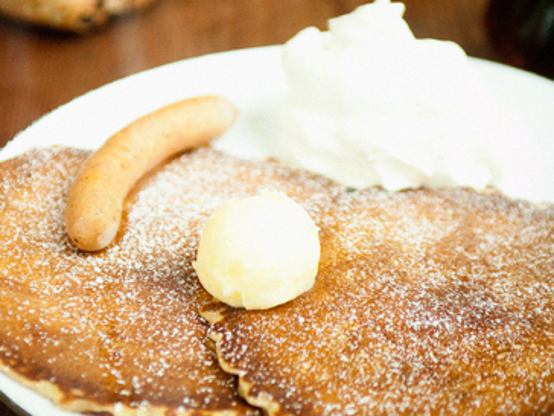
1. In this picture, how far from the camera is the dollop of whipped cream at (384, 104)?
46.7 cm from the camera.
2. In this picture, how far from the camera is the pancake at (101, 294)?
41.5 cm from the camera.
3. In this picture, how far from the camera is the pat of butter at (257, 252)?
40.0 cm from the camera.
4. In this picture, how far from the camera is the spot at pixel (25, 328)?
40.1 cm from the camera.
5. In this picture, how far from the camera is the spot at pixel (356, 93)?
46.9 cm from the camera.
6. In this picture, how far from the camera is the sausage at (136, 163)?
45.5 cm from the camera.
